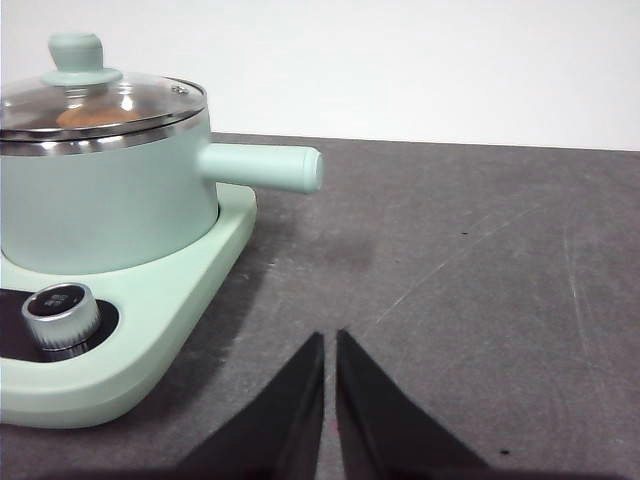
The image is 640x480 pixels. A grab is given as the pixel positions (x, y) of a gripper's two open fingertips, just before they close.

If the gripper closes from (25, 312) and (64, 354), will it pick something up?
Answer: Yes

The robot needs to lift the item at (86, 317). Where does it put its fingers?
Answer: [[6, 342], [118, 303]]

